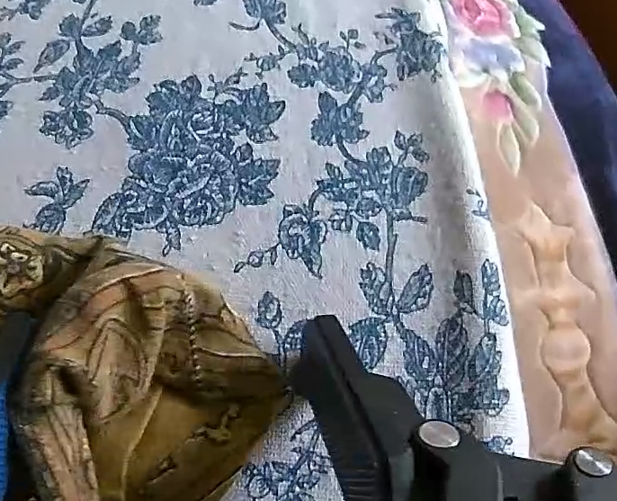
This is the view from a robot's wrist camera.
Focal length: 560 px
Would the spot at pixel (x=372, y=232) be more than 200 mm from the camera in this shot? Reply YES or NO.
NO.

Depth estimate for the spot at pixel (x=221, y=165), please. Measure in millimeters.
Close to 165 mm.

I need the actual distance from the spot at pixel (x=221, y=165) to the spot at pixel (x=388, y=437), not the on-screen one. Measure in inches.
4.2 in

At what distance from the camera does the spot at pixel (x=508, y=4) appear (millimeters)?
738 mm or so.

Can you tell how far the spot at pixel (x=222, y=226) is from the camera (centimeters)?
The depth is 15.3 cm.

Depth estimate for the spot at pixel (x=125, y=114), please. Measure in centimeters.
The camera is 17.1 cm from the spot at pixel (x=125, y=114).

